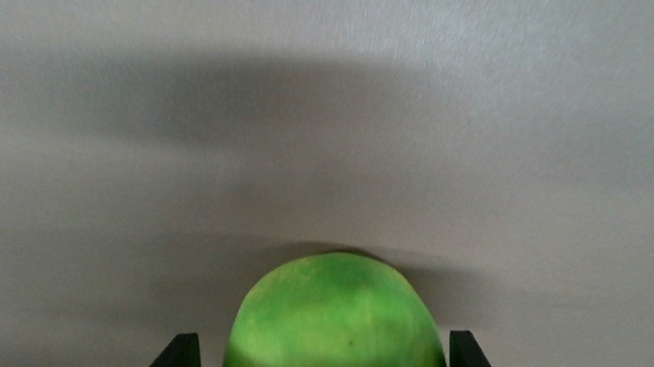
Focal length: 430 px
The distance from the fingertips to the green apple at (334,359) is 4.1 cm.
